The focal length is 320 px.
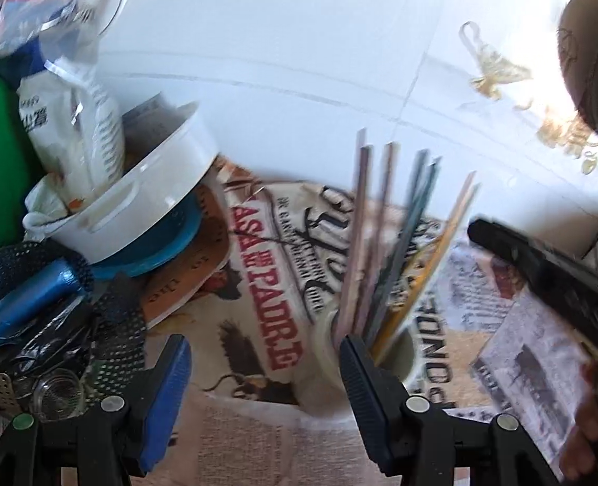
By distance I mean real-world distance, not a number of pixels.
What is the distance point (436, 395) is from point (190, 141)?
358 mm

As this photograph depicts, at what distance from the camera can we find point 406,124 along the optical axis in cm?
37.2

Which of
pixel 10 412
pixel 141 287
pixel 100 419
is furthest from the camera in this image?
pixel 141 287

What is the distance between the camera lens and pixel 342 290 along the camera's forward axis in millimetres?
246

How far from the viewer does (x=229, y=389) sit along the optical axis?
267 millimetres

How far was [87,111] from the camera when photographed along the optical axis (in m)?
0.18

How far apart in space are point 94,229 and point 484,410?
443 mm

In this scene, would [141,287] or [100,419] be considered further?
[141,287]

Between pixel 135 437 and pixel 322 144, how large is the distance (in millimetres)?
379

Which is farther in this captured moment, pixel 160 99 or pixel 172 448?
pixel 160 99

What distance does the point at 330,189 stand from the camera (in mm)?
402

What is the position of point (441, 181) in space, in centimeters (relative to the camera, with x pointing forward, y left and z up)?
(43.0, -20.7, 9.0)

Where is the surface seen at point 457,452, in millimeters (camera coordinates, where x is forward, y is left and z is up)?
(63, -43, -53)

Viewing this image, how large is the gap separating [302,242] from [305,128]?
0.15 metres

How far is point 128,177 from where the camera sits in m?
0.20

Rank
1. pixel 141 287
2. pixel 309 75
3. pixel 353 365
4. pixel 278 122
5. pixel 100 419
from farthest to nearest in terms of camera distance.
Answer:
pixel 278 122 → pixel 309 75 → pixel 141 287 → pixel 353 365 → pixel 100 419

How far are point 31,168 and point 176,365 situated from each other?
0.978ft

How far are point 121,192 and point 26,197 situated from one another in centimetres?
16.0

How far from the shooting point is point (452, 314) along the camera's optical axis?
0.40m

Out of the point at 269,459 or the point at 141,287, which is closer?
the point at 269,459

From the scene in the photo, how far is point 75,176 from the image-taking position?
19.3 cm

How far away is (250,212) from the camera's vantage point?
1.412 ft

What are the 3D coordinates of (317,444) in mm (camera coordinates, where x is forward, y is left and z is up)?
(249, -21, -180)
